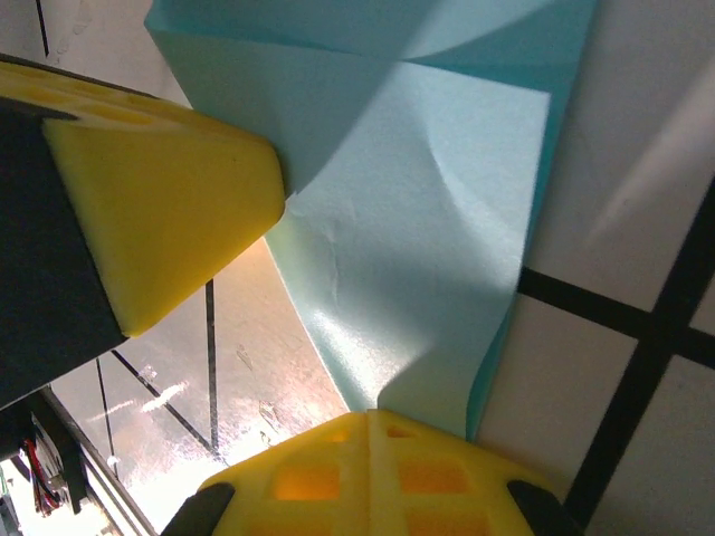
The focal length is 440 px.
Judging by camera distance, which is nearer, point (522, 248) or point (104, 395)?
point (522, 248)

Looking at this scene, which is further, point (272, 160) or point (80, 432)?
point (80, 432)

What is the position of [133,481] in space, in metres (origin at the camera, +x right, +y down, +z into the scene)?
(-0.118, 0.110, 0.230)

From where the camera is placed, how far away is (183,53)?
3.76 inches

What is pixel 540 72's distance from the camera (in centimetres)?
5.5

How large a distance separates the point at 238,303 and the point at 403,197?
63 millimetres

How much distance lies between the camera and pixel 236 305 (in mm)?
118

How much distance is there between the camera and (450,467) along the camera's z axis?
7.0cm

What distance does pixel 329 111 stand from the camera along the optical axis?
0.077m

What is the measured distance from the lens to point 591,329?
60 mm

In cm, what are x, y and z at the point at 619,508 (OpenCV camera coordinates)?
(3.9, 3.5, 6.4)

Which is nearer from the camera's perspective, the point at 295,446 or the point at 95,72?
the point at 295,446

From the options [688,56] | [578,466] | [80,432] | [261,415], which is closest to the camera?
[688,56]

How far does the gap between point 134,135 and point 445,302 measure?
5.4cm

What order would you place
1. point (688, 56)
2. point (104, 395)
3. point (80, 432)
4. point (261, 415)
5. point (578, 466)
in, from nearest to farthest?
point (688, 56) < point (578, 466) < point (261, 415) < point (104, 395) < point (80, 432)

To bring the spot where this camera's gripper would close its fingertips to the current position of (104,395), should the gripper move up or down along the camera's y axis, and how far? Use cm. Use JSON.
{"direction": "down", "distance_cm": 2.9}

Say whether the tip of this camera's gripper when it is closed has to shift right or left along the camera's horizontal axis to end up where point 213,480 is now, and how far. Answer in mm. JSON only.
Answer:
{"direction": "left", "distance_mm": 23}

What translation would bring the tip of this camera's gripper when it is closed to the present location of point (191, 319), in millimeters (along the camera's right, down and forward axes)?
(-54, -20, 44)

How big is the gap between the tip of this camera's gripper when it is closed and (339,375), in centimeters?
1.4

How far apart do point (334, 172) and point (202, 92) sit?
39 millimetres

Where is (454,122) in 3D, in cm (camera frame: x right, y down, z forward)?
(1.4, -2.2, 6.3)

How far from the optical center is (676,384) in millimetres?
55

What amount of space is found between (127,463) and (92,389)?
0.146 feet

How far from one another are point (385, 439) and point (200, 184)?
5.4cm

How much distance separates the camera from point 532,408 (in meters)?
0.069

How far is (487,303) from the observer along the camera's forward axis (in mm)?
68

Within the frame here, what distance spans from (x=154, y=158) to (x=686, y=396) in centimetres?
8.0
